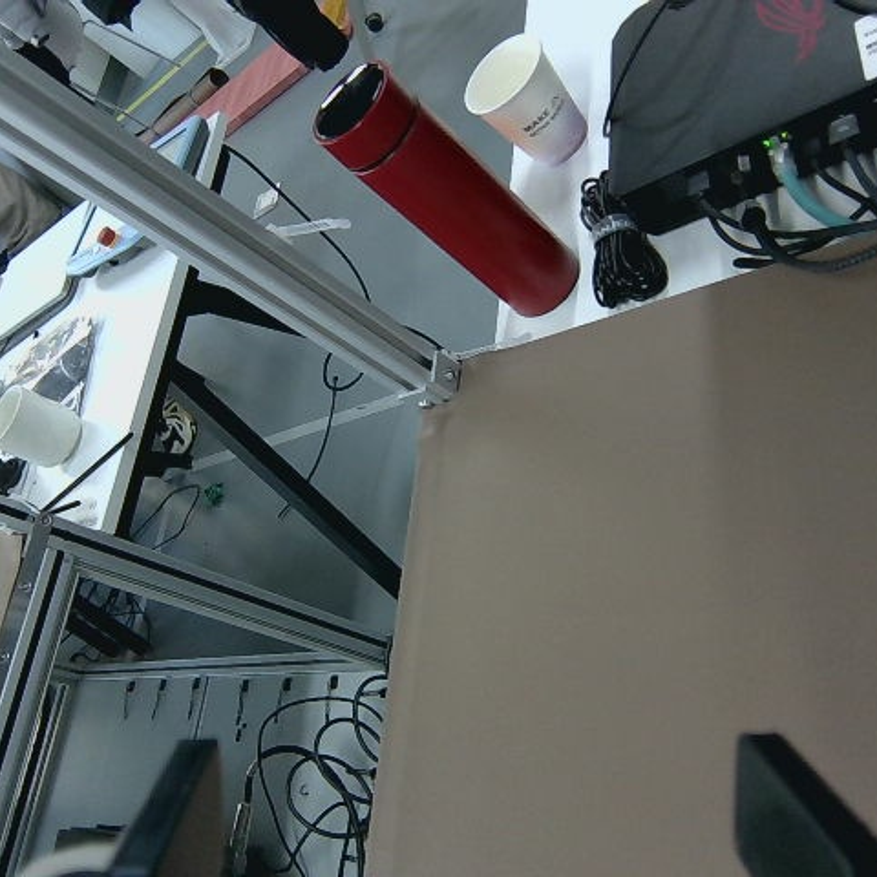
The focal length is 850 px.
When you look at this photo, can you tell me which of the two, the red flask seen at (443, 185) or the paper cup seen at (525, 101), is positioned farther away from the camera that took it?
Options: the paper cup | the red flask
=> the paper cup
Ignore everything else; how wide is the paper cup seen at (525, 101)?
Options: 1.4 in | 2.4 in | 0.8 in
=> 2.4 in
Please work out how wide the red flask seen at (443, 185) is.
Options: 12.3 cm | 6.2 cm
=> 6.2 cm
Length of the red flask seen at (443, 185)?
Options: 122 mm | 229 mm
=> 229 mm
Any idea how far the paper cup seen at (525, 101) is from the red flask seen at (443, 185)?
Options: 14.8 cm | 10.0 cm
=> 14.8 cm
